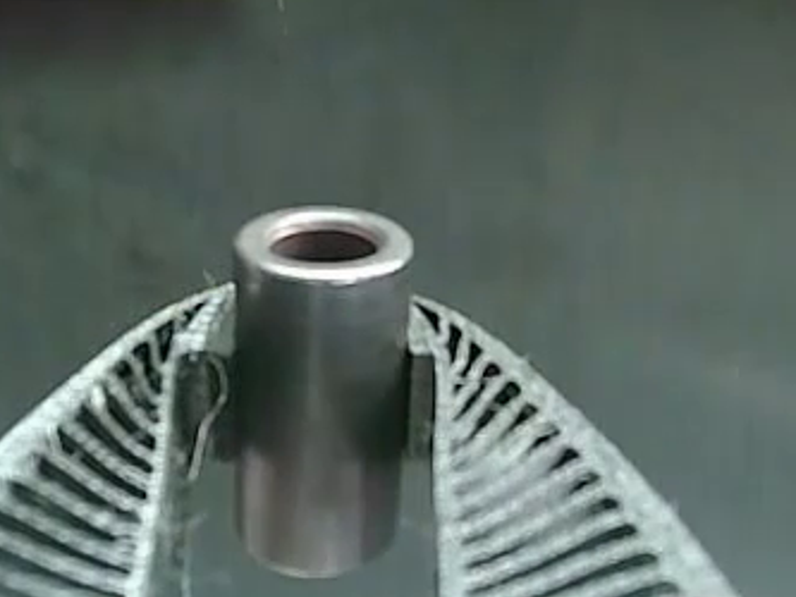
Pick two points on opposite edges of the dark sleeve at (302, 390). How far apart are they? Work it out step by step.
True size: about 2.0 cm
Edges: (229, 387), (408, 395)
Size in the image = sqrt((408 - 229)^2 + (395 - 387)^2) = 179 px
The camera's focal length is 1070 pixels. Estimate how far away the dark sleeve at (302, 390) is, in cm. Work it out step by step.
Depth = focal length * true size / size in the image = 1070 * 2.0 / 179 = 12.0 cm
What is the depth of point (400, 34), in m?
0.401
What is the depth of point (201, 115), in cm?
37.3
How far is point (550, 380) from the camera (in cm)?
37.0
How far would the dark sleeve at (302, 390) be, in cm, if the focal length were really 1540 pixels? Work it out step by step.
Depth = focal length * true size / size in the image = 1540 * 2.0 / 179 = 17.2 cm
